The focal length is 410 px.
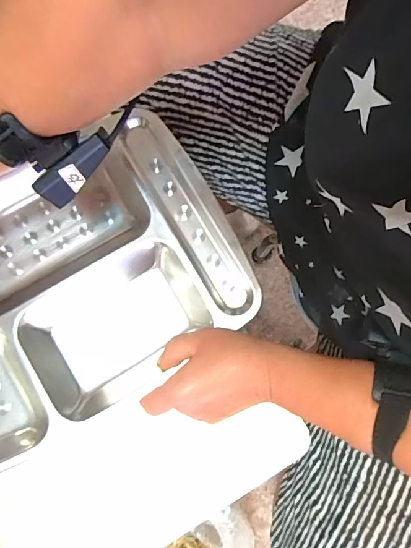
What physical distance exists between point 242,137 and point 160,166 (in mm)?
104

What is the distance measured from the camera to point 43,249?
41.6cm

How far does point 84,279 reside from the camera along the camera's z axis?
392 mm

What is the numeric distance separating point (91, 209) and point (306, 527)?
376 mm

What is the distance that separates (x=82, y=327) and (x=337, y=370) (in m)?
0.23

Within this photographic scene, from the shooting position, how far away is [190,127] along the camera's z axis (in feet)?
1.52

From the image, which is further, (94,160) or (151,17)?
(94,160)

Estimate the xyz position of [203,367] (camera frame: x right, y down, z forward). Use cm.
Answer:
(0.0, 7.6, 32.3)

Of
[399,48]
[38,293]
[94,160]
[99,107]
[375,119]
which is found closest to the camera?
[399,48]

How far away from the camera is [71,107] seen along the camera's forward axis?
28.5cm

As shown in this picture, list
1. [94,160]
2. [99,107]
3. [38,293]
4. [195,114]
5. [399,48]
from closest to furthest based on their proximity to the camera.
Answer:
[399,48] < [99,107] < [94,160] < [38,293] < [195,114]

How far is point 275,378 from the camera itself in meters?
0.31

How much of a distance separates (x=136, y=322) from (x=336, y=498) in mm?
253

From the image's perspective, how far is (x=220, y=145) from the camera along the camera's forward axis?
0.47m

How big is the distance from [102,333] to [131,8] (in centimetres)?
26.1

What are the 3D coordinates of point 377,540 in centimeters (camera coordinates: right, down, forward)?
(15.1, 23.3, 33.3)

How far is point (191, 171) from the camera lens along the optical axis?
15.71 inches

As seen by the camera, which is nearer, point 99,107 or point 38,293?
point 99,107

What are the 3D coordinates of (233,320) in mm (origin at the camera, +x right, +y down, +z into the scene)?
(26, 44, 373)

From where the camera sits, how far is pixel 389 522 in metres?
0.34

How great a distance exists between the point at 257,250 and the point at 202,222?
0.40m

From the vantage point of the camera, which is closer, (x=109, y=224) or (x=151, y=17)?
(x=151, y=17)

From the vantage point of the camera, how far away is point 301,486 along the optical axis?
16.06 inches
